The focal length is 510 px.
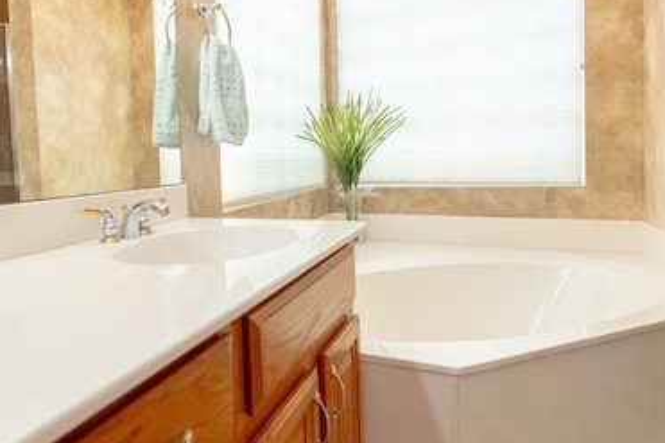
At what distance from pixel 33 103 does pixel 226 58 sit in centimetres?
74

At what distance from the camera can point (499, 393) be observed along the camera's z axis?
1455 mm

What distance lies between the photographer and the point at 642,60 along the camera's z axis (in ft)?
7.89

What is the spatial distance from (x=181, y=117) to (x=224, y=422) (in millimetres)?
1105

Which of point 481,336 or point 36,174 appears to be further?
point 481,336

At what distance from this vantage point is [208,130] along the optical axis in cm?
160

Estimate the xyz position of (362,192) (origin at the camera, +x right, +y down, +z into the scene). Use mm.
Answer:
(142, -156, 2663)

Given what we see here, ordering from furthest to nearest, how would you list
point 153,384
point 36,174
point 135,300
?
point 36,174 → point 135,300 → point 153,384

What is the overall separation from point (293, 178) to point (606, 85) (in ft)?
4.91

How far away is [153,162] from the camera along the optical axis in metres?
1.44

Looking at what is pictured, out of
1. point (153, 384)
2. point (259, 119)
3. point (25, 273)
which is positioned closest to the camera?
point (153, 384)

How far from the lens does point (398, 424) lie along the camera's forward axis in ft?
4.72

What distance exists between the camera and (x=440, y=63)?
2681 millimetres

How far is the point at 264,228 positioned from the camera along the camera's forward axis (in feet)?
4.43

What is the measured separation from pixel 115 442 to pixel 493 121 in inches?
98.9

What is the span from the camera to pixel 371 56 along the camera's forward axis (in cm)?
279

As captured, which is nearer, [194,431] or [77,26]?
[194,431]

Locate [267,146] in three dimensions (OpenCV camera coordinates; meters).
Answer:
(-0.29, -0.33, 2.21)

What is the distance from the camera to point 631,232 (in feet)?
8.24

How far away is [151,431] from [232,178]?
4.78ft

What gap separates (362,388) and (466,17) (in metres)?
1.98

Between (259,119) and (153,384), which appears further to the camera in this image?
(259,119)

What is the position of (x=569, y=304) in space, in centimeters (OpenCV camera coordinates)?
(94, 32, 225)
